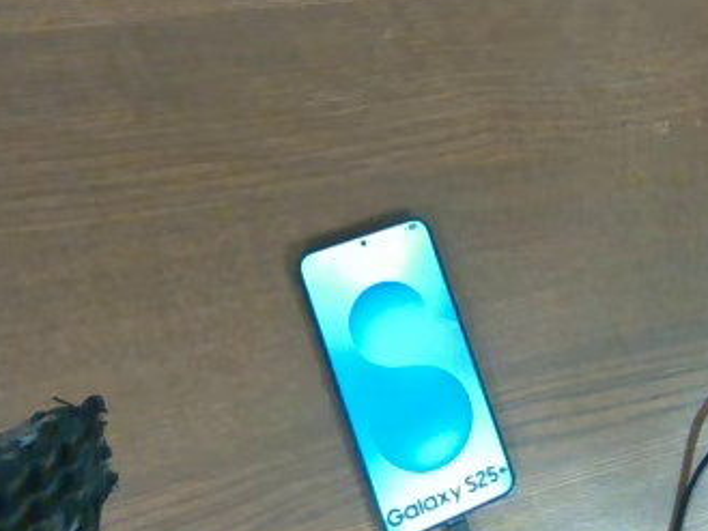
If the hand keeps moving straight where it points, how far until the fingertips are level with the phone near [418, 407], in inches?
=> 8.4 in.
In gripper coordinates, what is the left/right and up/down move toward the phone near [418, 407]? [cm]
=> Left 1.1 cm; down 18.6 cm.
